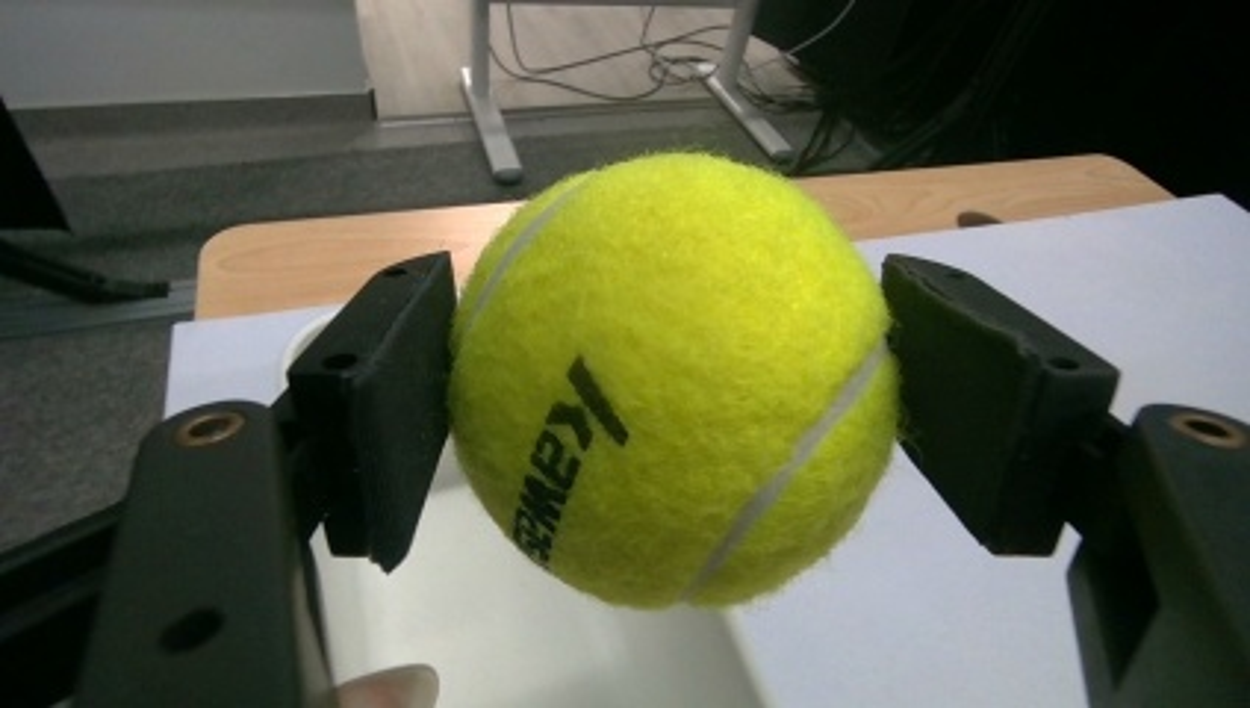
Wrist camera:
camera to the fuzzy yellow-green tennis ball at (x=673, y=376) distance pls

About 6 cm

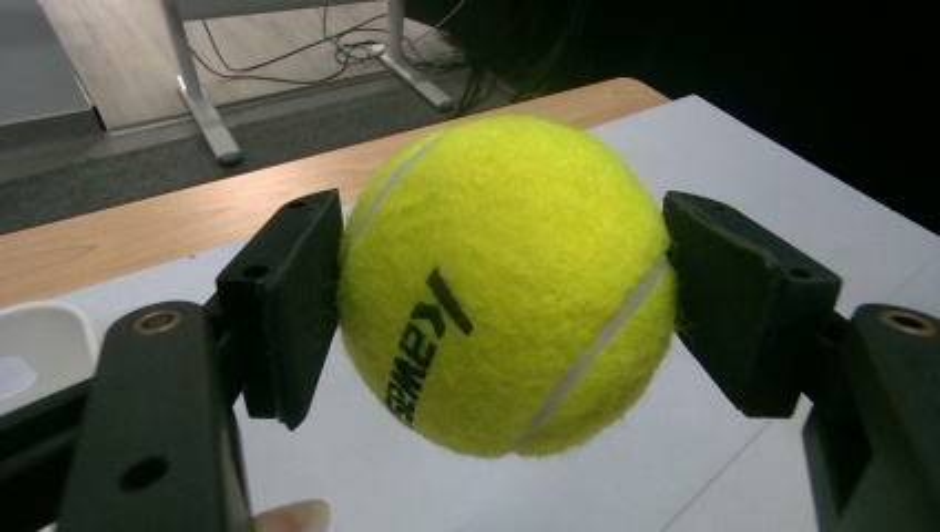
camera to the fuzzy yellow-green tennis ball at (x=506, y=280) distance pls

About 6 cm

